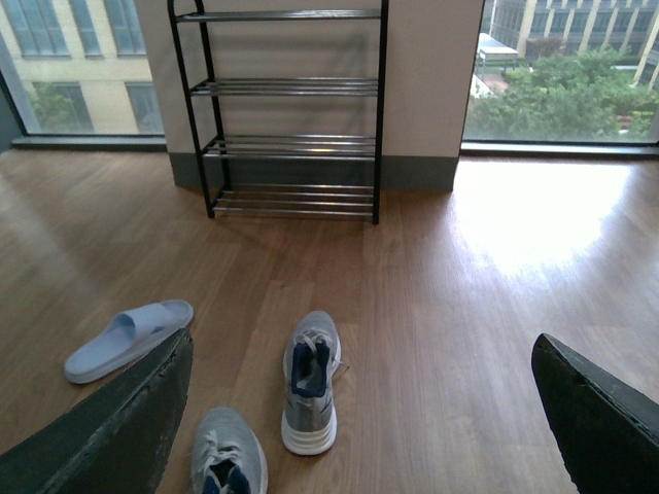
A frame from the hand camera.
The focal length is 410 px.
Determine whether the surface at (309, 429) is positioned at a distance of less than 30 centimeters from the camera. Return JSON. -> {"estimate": false}
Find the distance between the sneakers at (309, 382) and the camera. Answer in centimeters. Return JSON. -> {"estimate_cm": 59.9}
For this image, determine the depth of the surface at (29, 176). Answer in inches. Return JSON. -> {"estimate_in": 59.3}
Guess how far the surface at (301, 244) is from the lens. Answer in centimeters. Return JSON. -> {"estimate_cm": 110.0}
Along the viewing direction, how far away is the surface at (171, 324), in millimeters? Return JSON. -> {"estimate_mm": 818}
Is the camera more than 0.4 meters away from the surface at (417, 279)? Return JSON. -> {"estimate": true}
